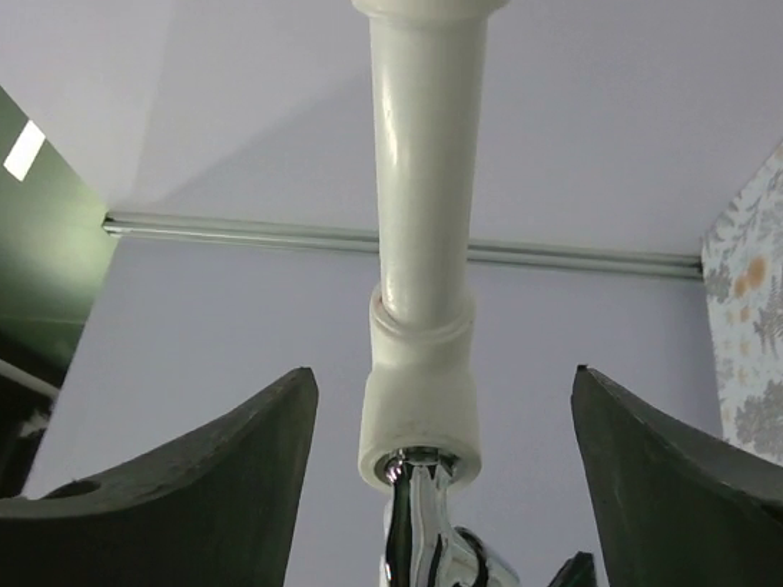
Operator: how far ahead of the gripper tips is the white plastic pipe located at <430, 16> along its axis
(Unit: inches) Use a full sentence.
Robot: Measured along the approach axis, the fingertips are short of the white plastic pipe located at <430, 16> by 1.2 in.
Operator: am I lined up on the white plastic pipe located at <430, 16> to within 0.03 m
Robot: no
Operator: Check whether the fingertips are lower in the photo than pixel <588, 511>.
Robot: No.
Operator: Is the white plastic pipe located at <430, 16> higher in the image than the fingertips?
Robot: Yes.
